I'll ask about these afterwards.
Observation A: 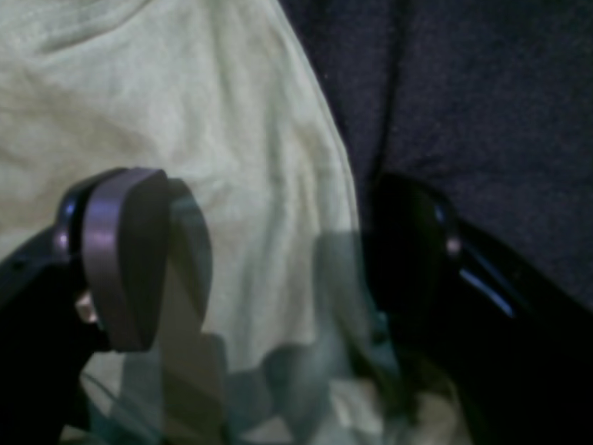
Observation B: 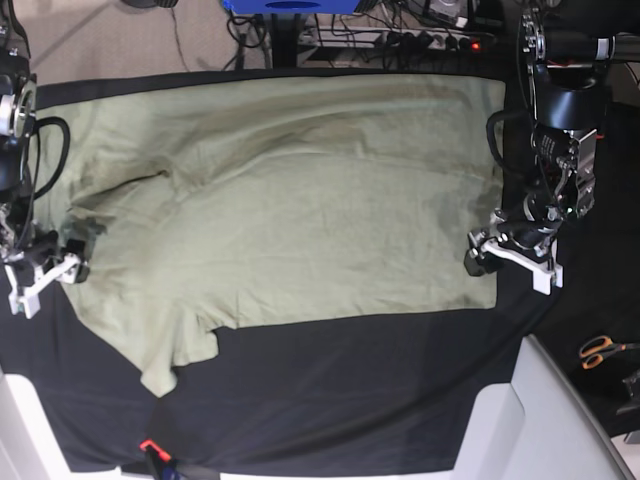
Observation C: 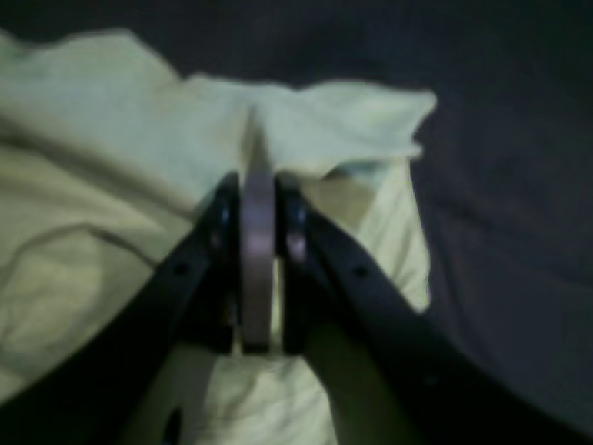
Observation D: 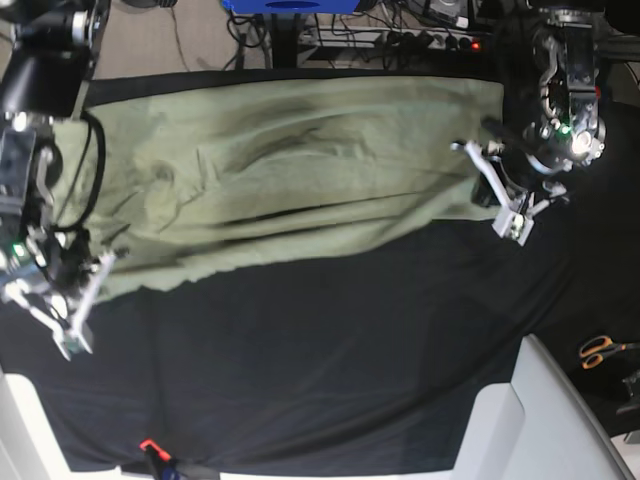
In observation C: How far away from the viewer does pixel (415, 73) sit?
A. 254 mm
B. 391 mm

A.

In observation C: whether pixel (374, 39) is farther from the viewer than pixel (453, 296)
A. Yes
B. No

B.

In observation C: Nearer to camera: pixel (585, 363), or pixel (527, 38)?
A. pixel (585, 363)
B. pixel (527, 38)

B.

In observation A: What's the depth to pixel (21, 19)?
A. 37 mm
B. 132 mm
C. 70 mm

B.

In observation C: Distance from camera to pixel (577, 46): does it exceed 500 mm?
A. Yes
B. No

B.

